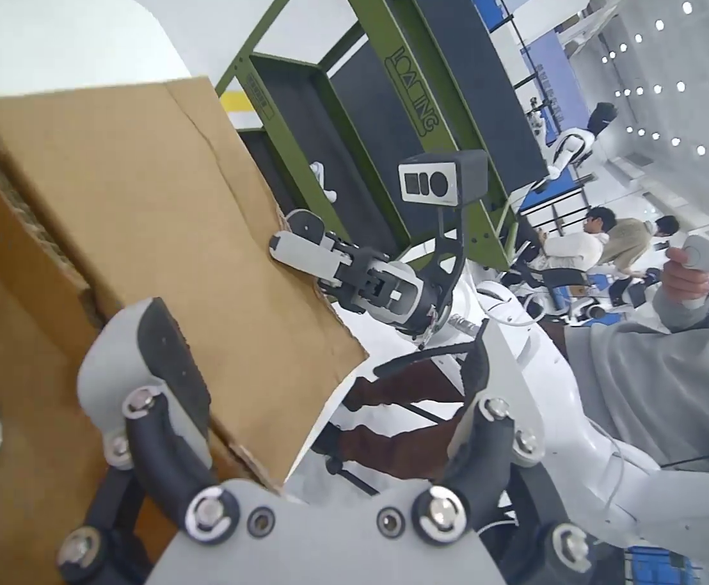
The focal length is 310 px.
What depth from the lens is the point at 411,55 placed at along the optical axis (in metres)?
0.56

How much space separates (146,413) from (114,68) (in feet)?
1.39

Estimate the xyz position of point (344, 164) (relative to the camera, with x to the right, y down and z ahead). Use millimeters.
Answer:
(-32, -409, 999)

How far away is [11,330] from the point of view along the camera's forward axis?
184mm

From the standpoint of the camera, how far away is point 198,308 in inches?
6.19

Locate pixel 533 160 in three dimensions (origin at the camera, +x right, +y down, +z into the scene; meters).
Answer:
(0.557, -0.412, 0.992)

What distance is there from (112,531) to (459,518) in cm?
7.6

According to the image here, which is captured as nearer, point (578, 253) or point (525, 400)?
point (525, 400)

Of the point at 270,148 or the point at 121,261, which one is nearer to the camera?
the point at 121,261

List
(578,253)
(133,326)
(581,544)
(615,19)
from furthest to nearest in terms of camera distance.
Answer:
(615,19) → (578,253) → (133,326) → (581,544)

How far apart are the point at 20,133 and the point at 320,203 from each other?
0.71 meters

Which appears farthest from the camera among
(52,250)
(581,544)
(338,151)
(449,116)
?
(338,151)

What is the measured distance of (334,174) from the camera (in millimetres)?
950

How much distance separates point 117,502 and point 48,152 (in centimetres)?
14.3

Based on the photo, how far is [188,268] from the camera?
158 mm

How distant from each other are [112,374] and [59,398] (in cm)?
20.5

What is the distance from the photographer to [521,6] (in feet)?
11.67

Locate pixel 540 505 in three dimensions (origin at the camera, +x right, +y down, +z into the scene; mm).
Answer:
(45, 51, 71)

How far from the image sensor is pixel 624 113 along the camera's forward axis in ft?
13.79

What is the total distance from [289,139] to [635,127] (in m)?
5.68

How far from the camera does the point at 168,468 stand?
6.1 cm

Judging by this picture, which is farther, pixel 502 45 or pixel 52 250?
pixel 502 45

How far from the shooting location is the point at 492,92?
3.179 ft
